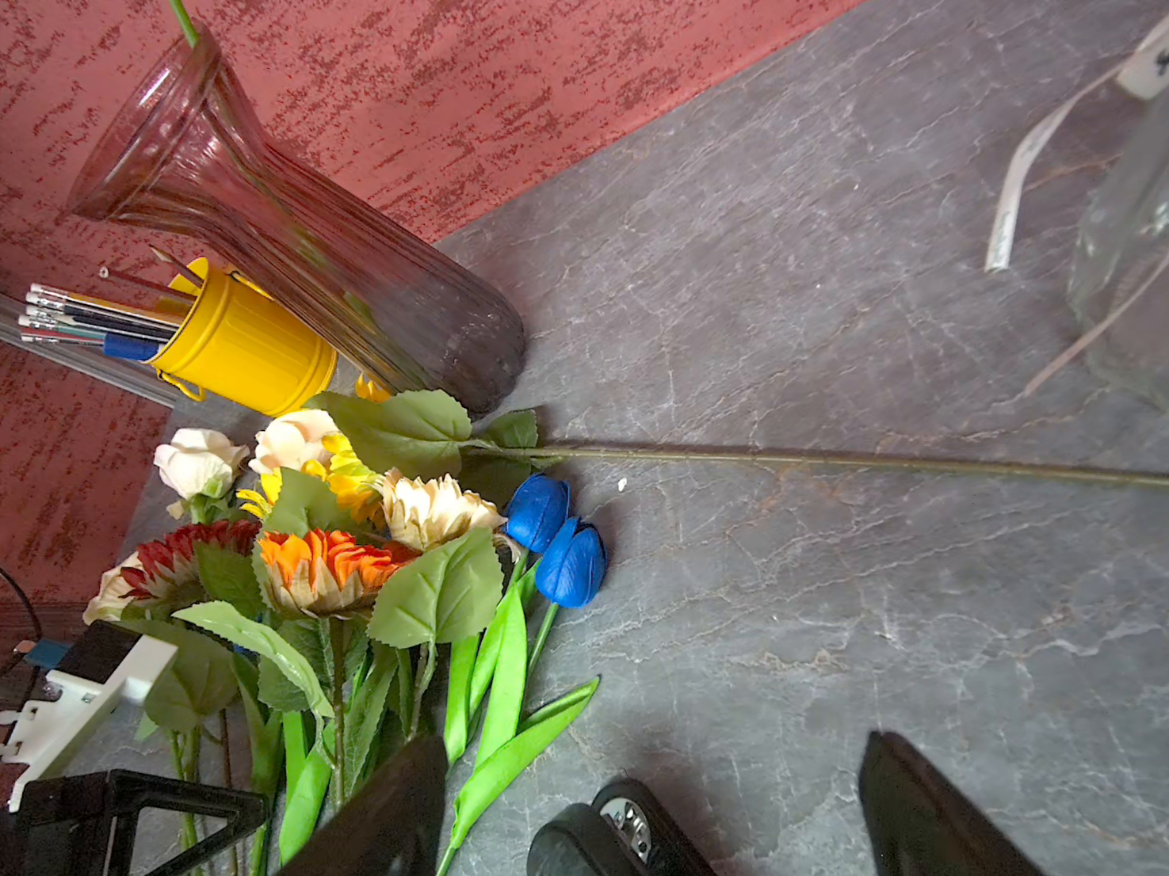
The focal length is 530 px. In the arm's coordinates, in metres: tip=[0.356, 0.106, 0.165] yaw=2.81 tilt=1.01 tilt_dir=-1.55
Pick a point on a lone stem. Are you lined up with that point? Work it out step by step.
Lone stem: pixel (923, 466)
Where the gripper would land if lowered straight down: (829, 756)
Gap right in the picture ≈ 0.056 m
Gap up in the picture ≈ 0.108 m
Picture right, in the arm's axes = (cos(yaw), sin(yaw)) = (cos(2.81), sin(2.81)) = (-0.946, 0.326)
Picture up, in the arm's axes = (-sin(yaw), cos(yaw)) = (-0.326, -0.946)
Move = gap right * picture right + gap up * picture up = 0.056 * (-0.946, 0.326) + 0.108 * (-0.326, -0.946) = (-0.088, -0.084) m
New position = tip + move = (0.356, 0.106) + (-0.088, -0.084) = (0.268, 0.022) m
Length of the move = sqrt((-0.088)^2 + (-0.084)^2) = 0.122 m
Lined up (within 0.02 m)? 0.122 >= 0.02, so no
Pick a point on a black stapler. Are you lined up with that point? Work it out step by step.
Black stapler: pixel (618, 872)
Where the gripper would land if lowered straight down: (829, 756)
Gap right in the picture ≈ -0.065 m
Gap up in the picture ≈ -0.034 m
Picture right, in the arm's axes = (cos(yaw), sin(yaw)) = (cos(2.81), sin(2.81)) = (-0.946, 0.326)
Picture up, in the arm's axes = (-sin(yaw), cos(yaw)) = (-0.326, -0.946)
Move = gap right * picture right + gap up * picture up = -0.065 * (-0.946, 0.326) + (-0.034) * (-0.326, -0.946) = (0.073, 0.011) m
New position = tip + move = (0.356, 0.106) + (0.073, 0.011) = (0.429, 0.117) m
Length of the move = sqrt(0.073^2 + 0.011^2) = 0.074 m
Lined up (within 0.02 m)? 0.074 >= 0.02, so no
